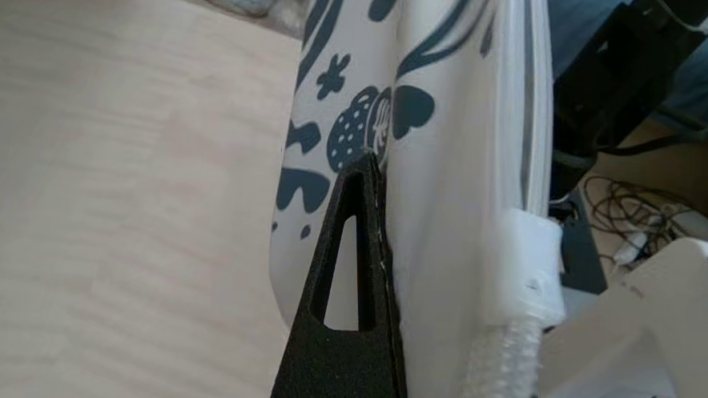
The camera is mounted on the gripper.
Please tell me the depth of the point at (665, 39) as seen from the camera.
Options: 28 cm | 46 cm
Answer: 46 cm
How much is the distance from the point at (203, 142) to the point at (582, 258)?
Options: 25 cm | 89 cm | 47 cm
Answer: 47 cm
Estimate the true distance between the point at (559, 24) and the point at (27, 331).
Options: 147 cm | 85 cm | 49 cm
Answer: 147 cm
